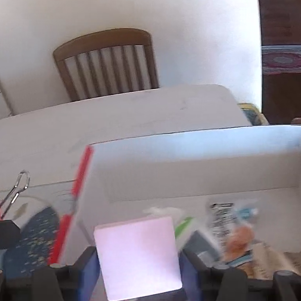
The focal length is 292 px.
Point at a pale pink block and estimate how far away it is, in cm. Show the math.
Location: (137, 257)
Opposite edges: (100, 265), (178, 250)
Size in pixels = √((178 − 100)² + (265 − 250)²) = 79 px
True size ≈ 3.9 cm
Depth = focal length × true size / size in pixels = 292 × 3.9 / 79 = 14.4 cm
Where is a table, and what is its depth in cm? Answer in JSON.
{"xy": [30, 138], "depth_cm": 63.0}
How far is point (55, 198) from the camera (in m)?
0.466
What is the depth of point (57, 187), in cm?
48.5
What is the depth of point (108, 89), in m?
1.304
